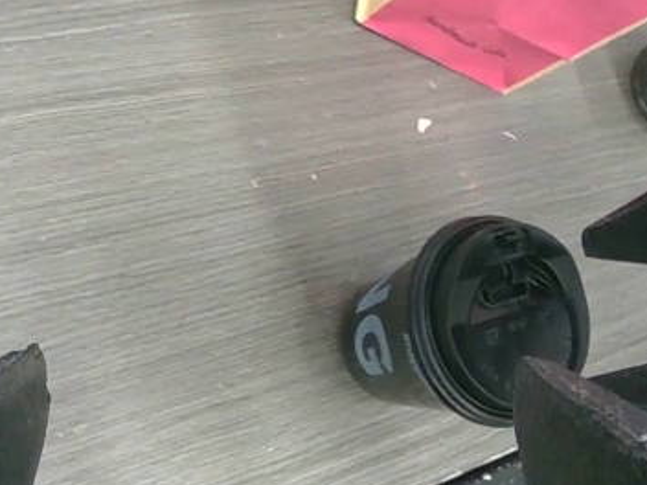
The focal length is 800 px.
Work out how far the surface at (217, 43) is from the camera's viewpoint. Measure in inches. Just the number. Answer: 16.1
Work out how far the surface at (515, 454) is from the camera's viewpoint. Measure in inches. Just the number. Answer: 17.5
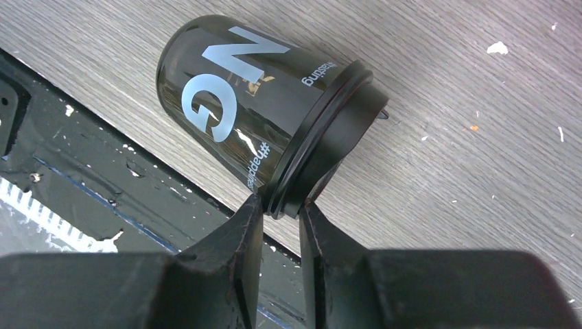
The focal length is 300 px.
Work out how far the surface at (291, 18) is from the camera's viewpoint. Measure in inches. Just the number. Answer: 7.2
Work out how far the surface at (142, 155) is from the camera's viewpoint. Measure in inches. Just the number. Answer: 9.2
